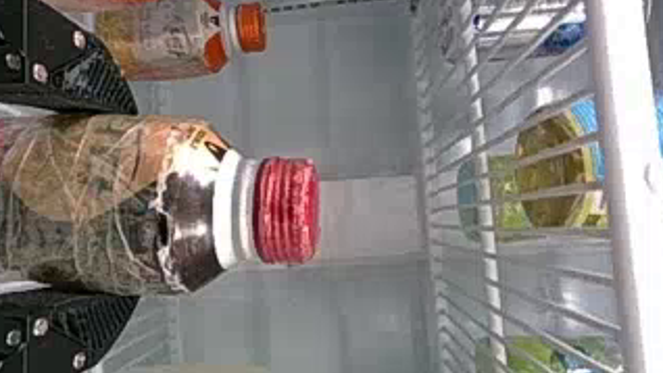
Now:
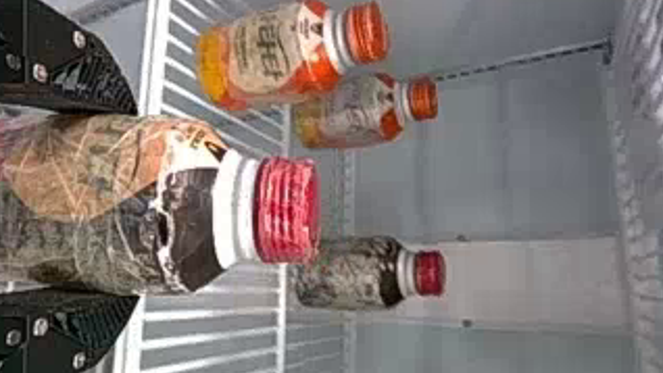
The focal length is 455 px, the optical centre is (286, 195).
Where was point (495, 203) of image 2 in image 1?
[314, 144]
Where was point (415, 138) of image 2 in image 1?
[237, 73]
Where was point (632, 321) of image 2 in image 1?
[427, 248]
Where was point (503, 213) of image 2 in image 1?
[322, 154]
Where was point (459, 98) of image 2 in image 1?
[283, 34]
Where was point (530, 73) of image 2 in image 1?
[347, 15]
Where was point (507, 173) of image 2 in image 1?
[326, 115]
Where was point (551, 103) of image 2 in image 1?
[365, 46]
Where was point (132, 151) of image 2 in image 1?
moved
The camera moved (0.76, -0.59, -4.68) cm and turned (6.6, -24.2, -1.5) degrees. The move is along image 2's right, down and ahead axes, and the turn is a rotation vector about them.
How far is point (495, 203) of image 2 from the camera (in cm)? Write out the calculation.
Same point in image 1: (314, 144)
Lens distortion: small
Corrected for the turn = (314, 144) rotated by (-6.6, 24.2, 1.5) degrees = (525, 198)
Parallax in x = 525 - 495 = 30 px
Pixels from centre = 525 - 286 = 239 px
Depth = (focal length × move right - pixels from centre × move ahead) / parallax = (455 × 0.76 - 239 × (-4.68)) / 30 = (345.8 - (-1118.52)) / 30 = 1464.32 / 30 = 48.8 cm
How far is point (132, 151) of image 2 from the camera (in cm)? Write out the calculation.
Same point in image 1: it moved, so can't triangulate
Depth ≈ 13.1 cm
